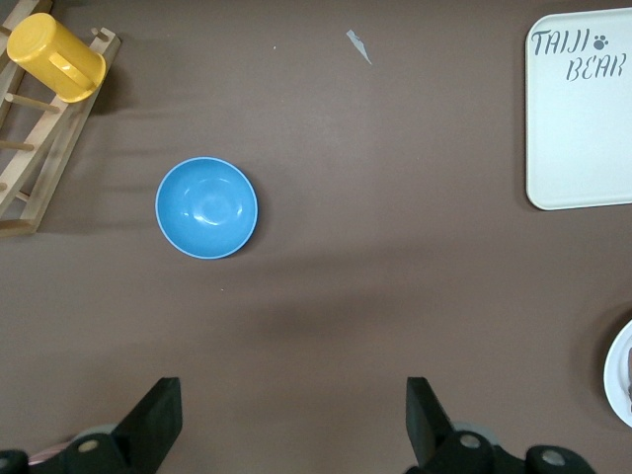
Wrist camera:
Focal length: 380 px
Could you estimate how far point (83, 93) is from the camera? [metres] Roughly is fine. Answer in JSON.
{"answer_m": 0.46}
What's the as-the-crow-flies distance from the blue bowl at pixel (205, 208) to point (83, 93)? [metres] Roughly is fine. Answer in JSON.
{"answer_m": 0.20}
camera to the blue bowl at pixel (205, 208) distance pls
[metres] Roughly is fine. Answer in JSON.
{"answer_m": 0.54}
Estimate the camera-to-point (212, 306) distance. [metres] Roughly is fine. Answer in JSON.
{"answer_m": 0.57}
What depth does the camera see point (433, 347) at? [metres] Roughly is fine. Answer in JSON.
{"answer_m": 0.59}
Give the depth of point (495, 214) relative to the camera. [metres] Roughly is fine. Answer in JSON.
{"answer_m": 0.56}
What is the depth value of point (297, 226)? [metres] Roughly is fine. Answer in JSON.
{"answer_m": 0.56}
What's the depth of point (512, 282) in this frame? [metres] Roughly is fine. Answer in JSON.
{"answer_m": 0.57}
